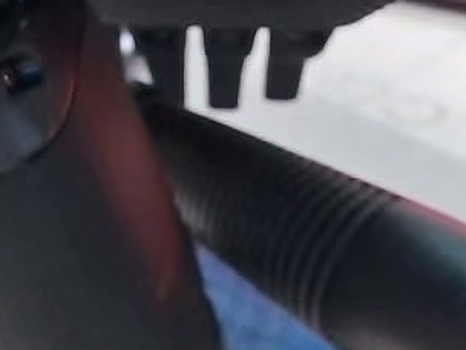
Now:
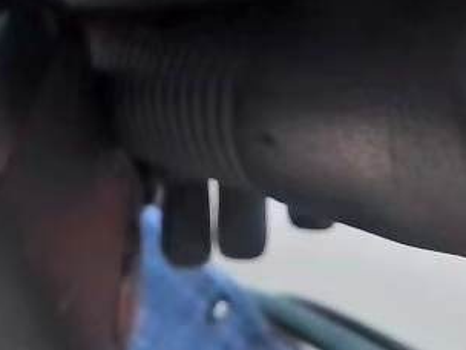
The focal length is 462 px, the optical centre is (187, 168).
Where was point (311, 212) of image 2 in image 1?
on the gripper
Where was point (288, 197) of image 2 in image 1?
on the gripper
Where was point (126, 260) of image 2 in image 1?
on the gripper
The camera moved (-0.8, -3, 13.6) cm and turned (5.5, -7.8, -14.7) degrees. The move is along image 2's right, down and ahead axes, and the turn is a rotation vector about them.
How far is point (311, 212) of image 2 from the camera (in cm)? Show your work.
Match in image 1: it moves with the camera, so can't triangulate
Depth ~ 6.3 cm
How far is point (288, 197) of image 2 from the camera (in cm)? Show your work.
Match in image 1: it moves with the camera, so can't triangulate
Depth ~ 6.2 cm
